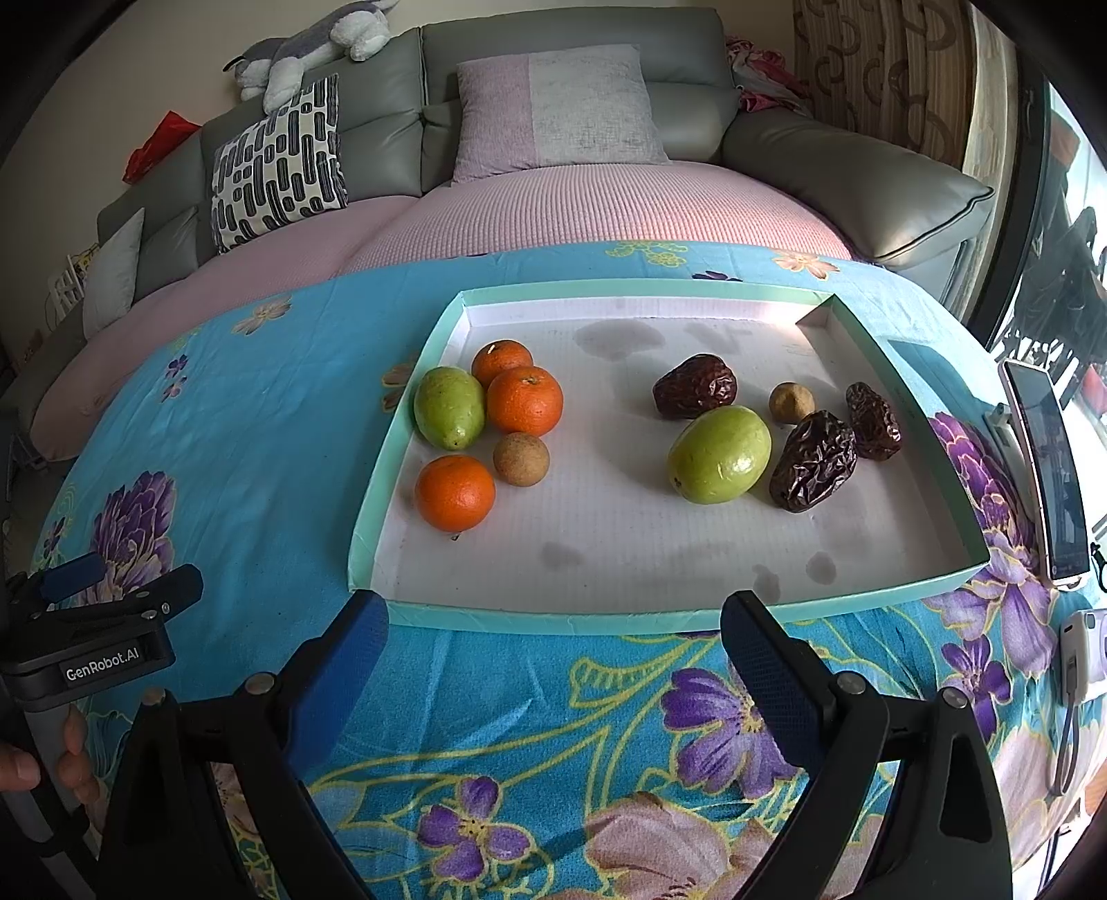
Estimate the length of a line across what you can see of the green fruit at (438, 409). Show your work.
Real span: about 3.7 cm
Opposite edges: (413, 411), (484, 407)
Span in pixels = sqrt((484 - 413)^2 + (411 - 407)^2) = 71 px
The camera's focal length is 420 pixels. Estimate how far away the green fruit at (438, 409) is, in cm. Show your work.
Depth = focal length * real span / span in pixels = 420 * 3.7 / 71 = 21.9 cm
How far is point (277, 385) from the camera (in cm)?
29.7
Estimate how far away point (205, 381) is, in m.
0.324
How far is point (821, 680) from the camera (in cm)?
6.4
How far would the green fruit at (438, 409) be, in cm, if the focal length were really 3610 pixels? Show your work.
Depth = focal length * real span / span in pixels = 3610 * 3.7 / 71 = 188.1 cm
